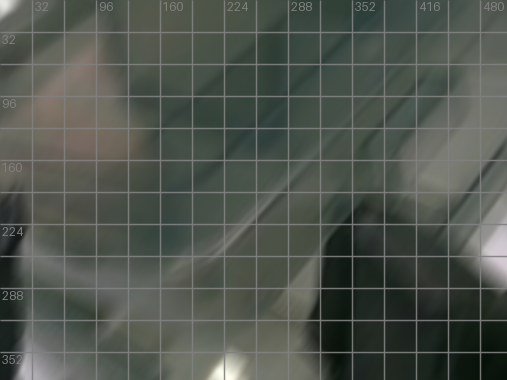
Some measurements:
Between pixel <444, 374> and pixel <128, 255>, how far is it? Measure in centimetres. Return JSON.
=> {"value_cm": 4.2}
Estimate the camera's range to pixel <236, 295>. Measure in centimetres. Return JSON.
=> {"value_cm": 9.0}
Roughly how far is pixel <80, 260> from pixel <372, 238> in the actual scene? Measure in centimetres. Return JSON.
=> {"value_cm": 4.2}
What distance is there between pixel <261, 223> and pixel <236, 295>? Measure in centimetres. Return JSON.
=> {"value_cm": 1.0}
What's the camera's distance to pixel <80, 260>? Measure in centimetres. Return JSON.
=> {"value_cm": 10.1}
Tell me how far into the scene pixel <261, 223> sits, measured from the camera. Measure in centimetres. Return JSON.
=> {"value_cm": 9.1}
